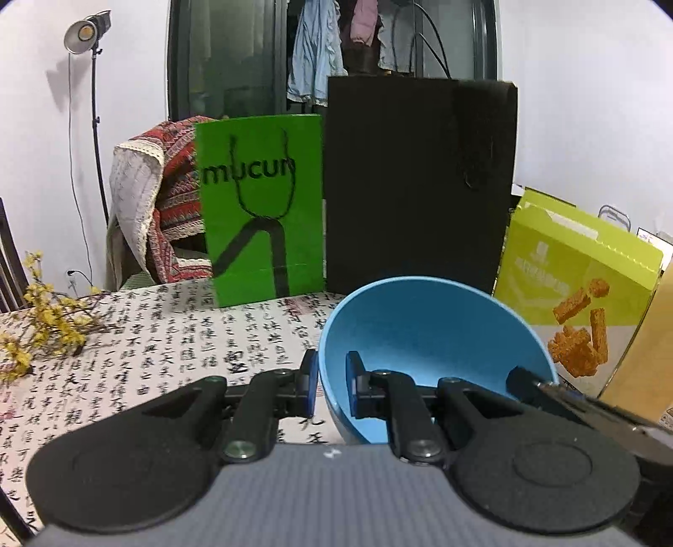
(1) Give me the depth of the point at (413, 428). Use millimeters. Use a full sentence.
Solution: The distance from the camera to the point at (413, 428) is 70 millimeters.
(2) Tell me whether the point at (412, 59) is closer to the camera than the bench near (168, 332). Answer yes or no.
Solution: No
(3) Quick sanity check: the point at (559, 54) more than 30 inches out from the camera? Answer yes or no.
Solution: Yes
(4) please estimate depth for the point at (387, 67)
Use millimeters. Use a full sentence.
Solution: The depth of the point at (387, 67) is 2414 millimeters.
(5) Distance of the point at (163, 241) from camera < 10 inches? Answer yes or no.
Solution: No
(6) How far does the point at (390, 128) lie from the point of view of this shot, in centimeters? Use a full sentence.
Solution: The range from the camera to the point at (390, 128) is 38.2 centimeters.
